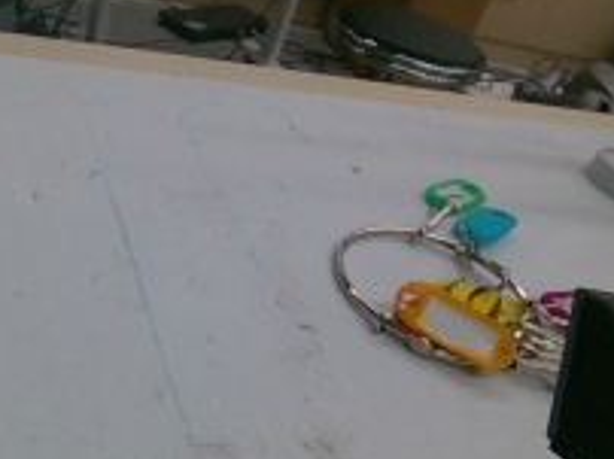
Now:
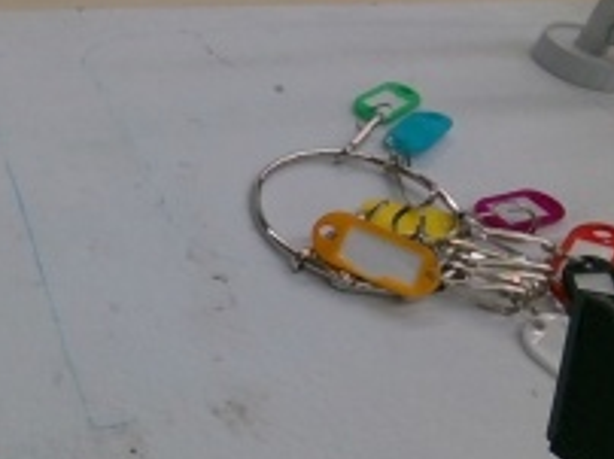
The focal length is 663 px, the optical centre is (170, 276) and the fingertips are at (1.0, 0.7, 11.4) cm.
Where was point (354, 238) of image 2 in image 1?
[435, 308]
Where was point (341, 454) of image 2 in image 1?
out of view
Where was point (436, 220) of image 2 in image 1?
[508, 304]
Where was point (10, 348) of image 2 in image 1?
[115, 361]
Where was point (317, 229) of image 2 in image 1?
[400, 295]
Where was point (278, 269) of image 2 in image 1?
[360, 327]
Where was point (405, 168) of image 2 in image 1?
[476, 255]
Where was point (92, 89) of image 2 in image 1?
[188, 145]
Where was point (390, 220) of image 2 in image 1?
[466, 297]
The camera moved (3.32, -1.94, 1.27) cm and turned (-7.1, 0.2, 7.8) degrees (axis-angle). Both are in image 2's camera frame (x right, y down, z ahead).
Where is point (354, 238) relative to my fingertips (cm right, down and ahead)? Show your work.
Match in image 1: (435, 308)
Lens distortion: small
Without the rotation = (435, 308) rotated by (7.1, -0.2, -7.8) degrees = (430, 190)
Parallax in x = 430 − 354 = 76 px
Pixels from centre = 430 − 170 = 260 px
Depth = (focal length × move right − pixels from centre × move ahead) / parallax = (663 × 3.32 − 260 × 1.27) / 76 = (2201.16 − 330.2) / 76 = 1870.96 / 76 = 24.6 cm
Right of the camera = (x − centre x) × depth / focal length = (354 − 170) × 24.6 / 663 = 6.8 cm
Down from the camera = (y − centre y) × depth / focal length = (238 − 276) × 24.6 / 663 = -1.4 cm
From the fingertips = (right, down, depth) − fingertips = (6.8, -1.4, 24.6) − (1.0, 0.7, 11.4) = (5.8, -2.1, 13.2) cm
Would closing now pinch that exact spot? no
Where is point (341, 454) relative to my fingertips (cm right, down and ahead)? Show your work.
Match in image 1: out of view, so can't triangulate
Estimated depth ≈ 19.5 cm
Right of the camera = (x − centre x) × depth / focal length = (341 − 170) × 19.5 / 663 = 5.0 cm
Down from the camera = (y − centre y) × depth / focal length = (454 − 276) × 19.5 / 663 = 5.2 cm
From the fingertips = (right, down, depth) − fingertips = (5.0, 5.2, 19.5) − (1.0, 0.7, 11.4) = (4.0, 4.5, 8.1) cm
Would closing now pinch that exact spot? no
